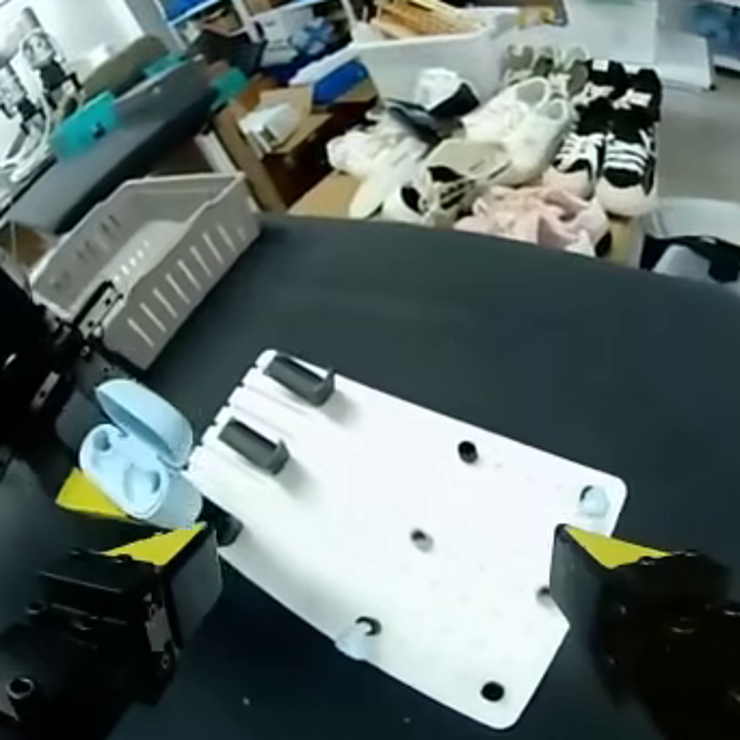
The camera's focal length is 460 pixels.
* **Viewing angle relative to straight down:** 40°
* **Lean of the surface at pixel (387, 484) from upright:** 90°
